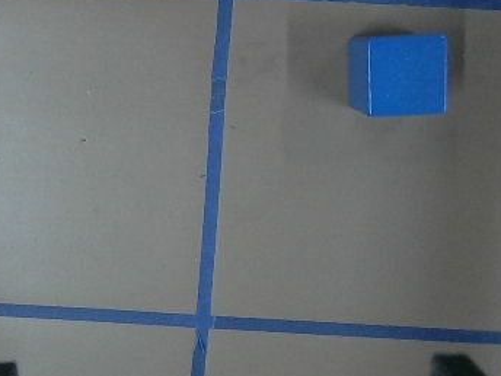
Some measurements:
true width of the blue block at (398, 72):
6 cm
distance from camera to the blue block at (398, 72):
41 cm
